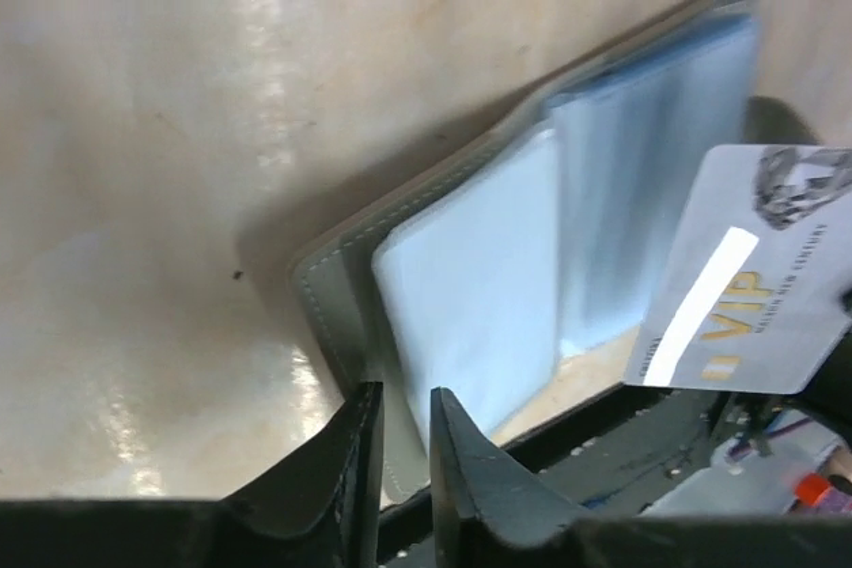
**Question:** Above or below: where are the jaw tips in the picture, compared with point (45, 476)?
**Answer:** above

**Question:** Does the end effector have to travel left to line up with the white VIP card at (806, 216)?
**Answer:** no

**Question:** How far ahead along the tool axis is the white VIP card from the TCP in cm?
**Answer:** around 2.8cm

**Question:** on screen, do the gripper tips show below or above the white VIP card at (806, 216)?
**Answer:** below

